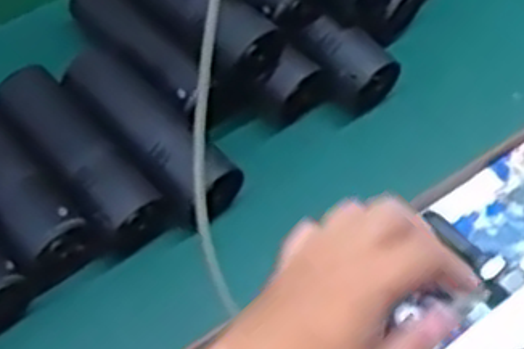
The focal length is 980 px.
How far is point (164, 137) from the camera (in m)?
0.739
